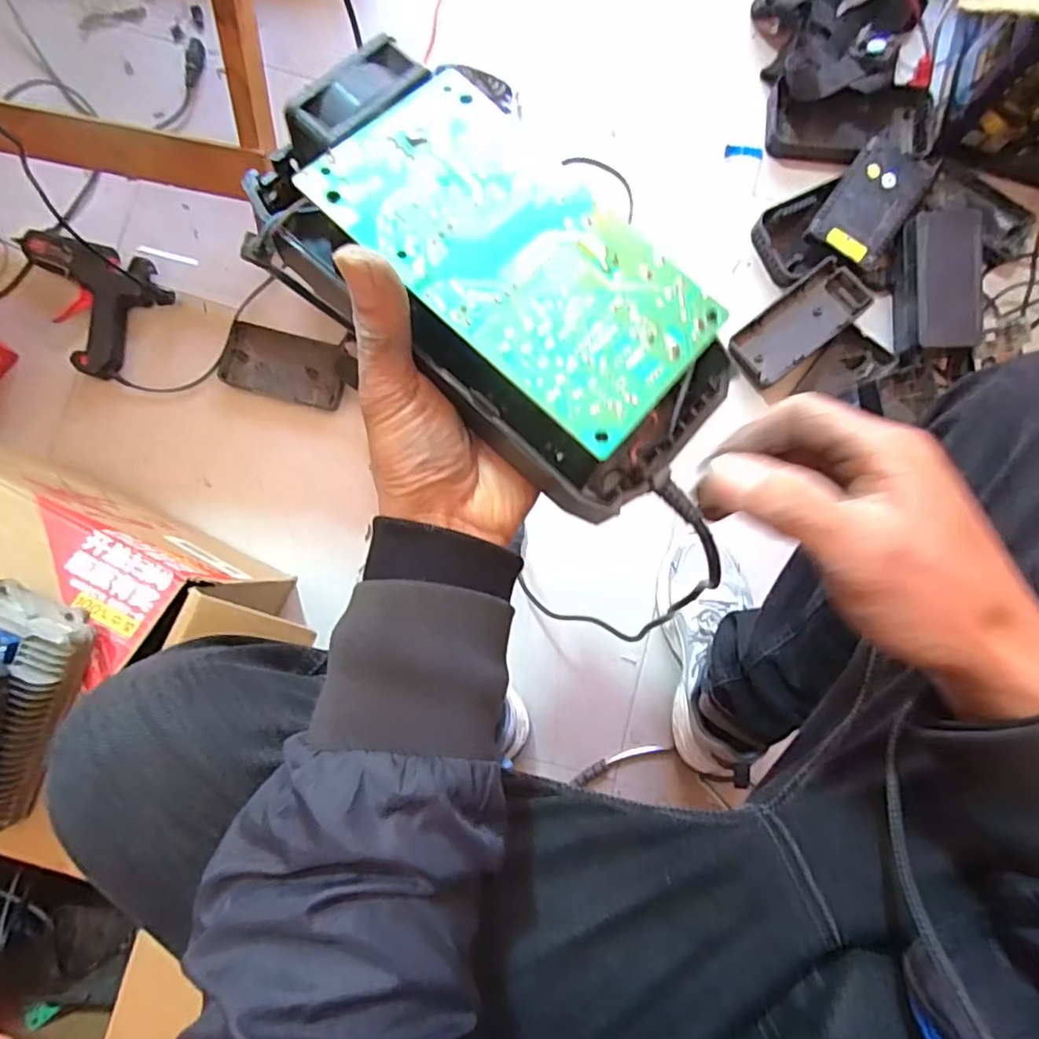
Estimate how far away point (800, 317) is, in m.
0.79
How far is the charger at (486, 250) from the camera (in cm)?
27.0
